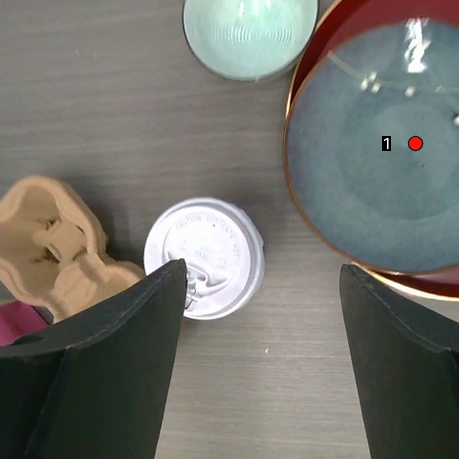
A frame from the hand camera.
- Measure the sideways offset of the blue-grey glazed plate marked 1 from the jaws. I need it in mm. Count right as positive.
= 131
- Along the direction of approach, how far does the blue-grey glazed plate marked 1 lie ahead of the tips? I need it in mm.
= 186
